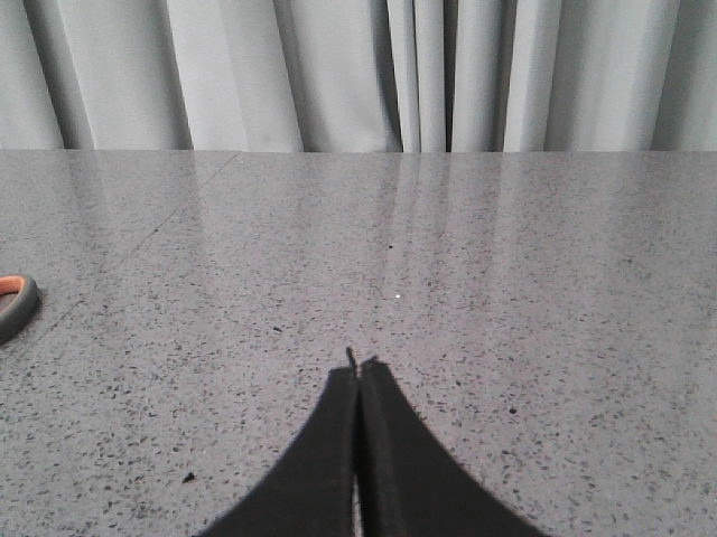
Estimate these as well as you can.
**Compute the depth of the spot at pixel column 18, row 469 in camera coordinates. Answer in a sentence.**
The distance between the lens and the spot at pixel column 18, row 469 is 21.1 centimeters.

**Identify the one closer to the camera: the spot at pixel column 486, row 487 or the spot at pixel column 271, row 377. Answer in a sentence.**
Of the spot at pixel column 486, row 487 and the spot at pixel column 271, row 377, nearest the camera position is the spot at pixel column 486, row 487.

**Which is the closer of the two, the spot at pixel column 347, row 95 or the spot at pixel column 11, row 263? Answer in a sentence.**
For the spot at pixel column 347, row 95 versus the spot at pixel column 11, row 263, closer to the camera is the spot at pixel column 11, row 263.

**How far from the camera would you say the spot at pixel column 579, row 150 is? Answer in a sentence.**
Seen from the camera, the spot at pixel column 579, row 150 lies at a depth of 64.1 centimeters.

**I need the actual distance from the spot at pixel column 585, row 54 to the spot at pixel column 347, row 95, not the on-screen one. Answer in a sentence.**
The segment joining the spot at pixel column 585, row 54 and the spot at pixel column 347, row 95 has a length of 25.8 centimeters.

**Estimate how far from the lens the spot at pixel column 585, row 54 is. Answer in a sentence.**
By my estimate, the spot at pixel column 585, row 54 is 58.7 centimeters from the camera.

